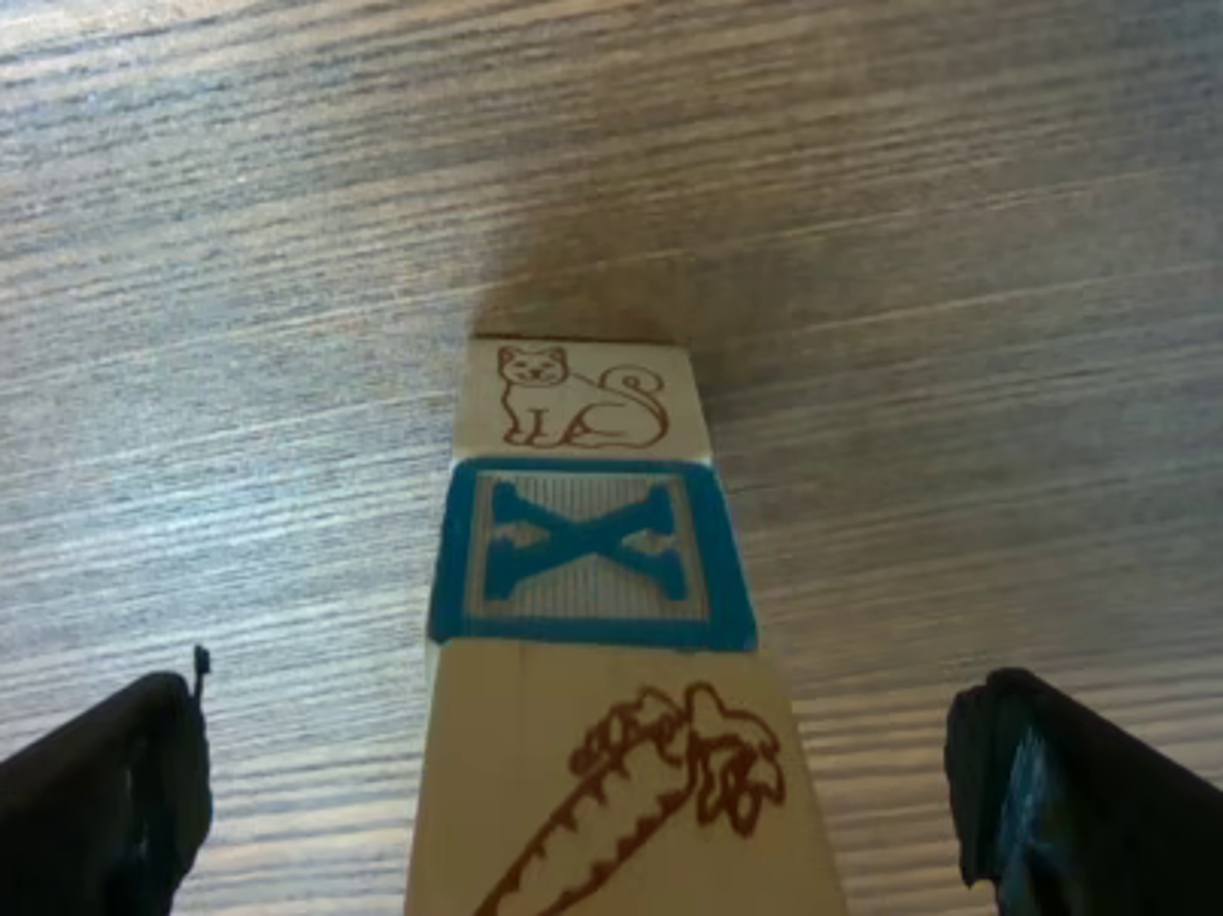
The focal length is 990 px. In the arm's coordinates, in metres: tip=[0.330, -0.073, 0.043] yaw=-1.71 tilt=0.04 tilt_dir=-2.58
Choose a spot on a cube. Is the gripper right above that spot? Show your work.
Cube: pixel (587, 556)
Going straight down, the gripper lands at: (585, 420)
Gap right in the image ≈ 0.000 m
Gap up in the image ≈ 0.010 m, after correcting for the viewing angle (in raw pixels, the point is below the landing spot)
Image right, in the arm's axes = (cos(yaw), sin(yaw)) = (cos(-1.71), sin(-1.71)) = (-0.139, -0.990)
Image up, in the arm's axes = (-sin(yaw), cos(yaw)) = (0.990, -0.139)
Move = gap right × image right + gap up × image up = 0.000 × (-0.139, -0.990) + 0.010 × (0.990, -0.139) = (0.010, -0.001) m
Goal = tip + move = (0.330, -0.073) + (0.010, -0.001) = (0.340, -0.074) m
Distance to move = √(0.010² + (-0.001)²) = 0.010 m
Lined up (within 0.02 m)? 0.010 < 0.02, so yes
